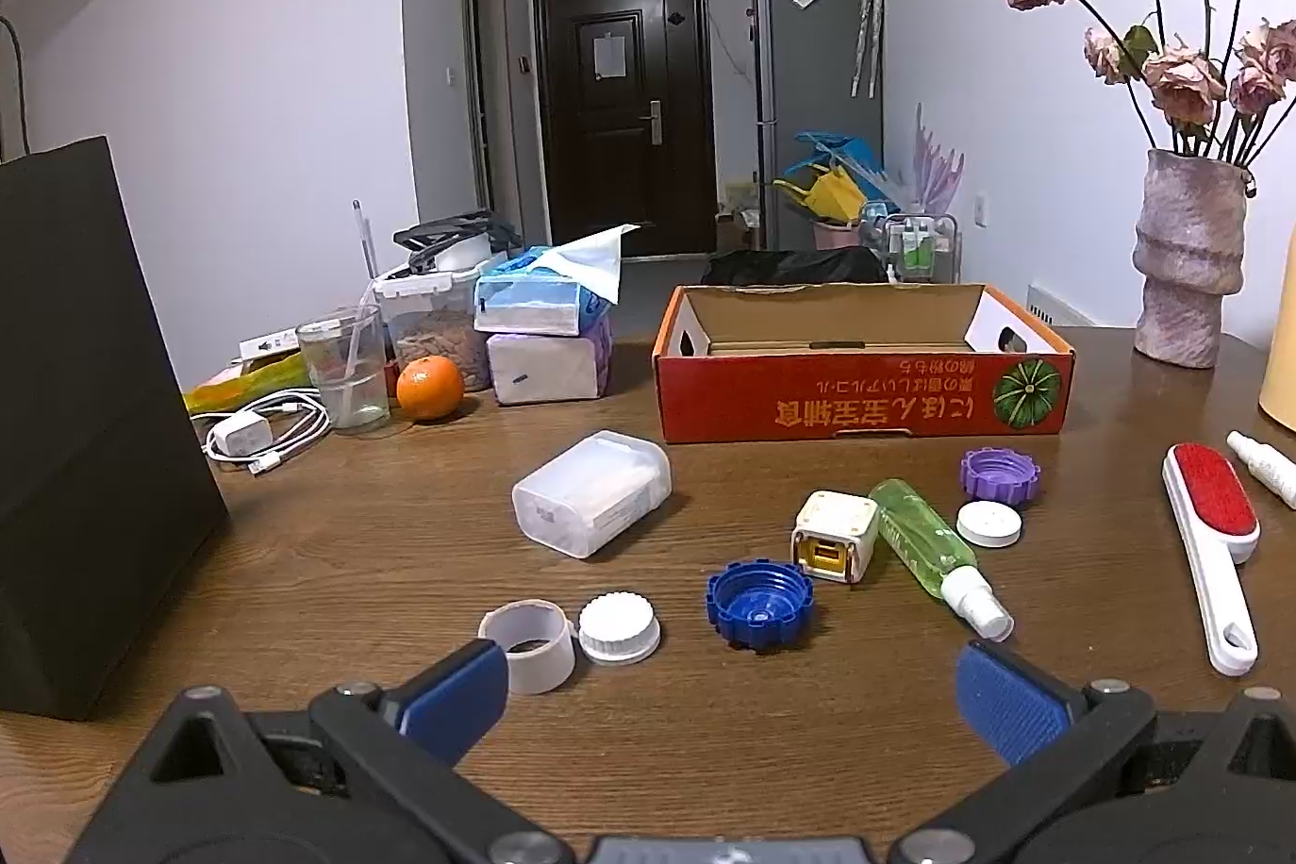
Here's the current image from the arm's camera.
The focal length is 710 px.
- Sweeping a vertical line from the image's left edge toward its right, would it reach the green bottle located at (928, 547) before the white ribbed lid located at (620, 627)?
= no
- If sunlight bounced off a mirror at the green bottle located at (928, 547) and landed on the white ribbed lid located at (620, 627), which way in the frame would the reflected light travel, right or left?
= left
